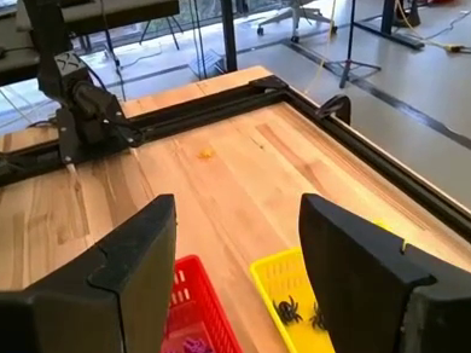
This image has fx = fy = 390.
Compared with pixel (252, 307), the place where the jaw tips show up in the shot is higher.
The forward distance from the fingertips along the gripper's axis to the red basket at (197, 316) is 21.9 cm.
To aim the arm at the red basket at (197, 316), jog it 2.1 cm to the left and 25.4 cm down.
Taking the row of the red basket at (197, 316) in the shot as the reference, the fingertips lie above it.
